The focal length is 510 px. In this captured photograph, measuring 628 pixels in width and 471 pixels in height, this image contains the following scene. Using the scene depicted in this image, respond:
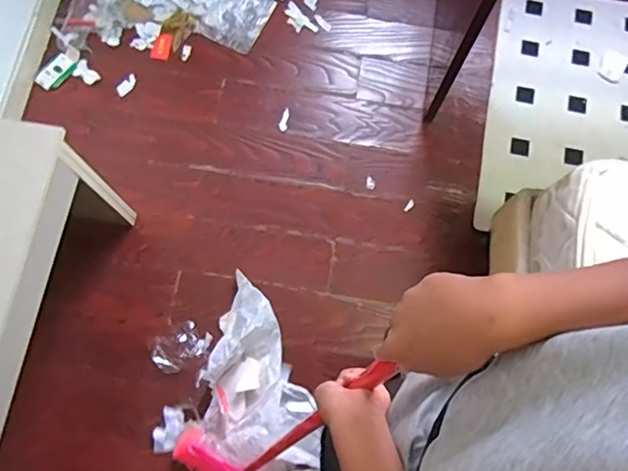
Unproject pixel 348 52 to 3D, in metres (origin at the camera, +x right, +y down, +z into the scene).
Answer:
(0.107, -0.564, 1.581)

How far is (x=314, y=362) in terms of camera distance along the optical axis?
1.318 metres

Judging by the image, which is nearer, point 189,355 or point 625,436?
point 625,436

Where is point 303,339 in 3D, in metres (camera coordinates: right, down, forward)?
(-0.027, 0.271, 1.340)

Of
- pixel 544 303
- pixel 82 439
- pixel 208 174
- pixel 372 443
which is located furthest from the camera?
pixel 208 174

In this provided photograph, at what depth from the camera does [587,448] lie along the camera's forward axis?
0.846ft

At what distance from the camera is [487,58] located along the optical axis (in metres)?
1.569

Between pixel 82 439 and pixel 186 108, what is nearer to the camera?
pixel 82 439

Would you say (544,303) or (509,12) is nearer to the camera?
(544,303)

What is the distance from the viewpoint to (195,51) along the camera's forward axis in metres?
1.562

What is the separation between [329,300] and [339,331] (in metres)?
0.088

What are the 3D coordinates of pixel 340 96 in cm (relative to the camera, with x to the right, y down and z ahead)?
(7.9, -41.9, 154.8)

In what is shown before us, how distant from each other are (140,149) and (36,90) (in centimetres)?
36.2

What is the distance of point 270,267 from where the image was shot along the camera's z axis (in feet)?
4.551

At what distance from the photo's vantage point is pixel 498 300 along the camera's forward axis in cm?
34.3

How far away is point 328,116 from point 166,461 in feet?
3.387

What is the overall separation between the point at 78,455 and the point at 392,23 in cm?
148.5

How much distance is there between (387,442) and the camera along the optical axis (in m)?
0.486

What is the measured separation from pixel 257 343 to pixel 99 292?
0.456 meters

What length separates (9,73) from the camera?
4.795 feet

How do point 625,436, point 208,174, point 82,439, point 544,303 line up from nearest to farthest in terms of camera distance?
point 625,436 → point 544,303 → point 82,439 → point 208,174

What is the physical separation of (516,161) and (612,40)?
0.523 meters

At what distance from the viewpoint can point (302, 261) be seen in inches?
55.02
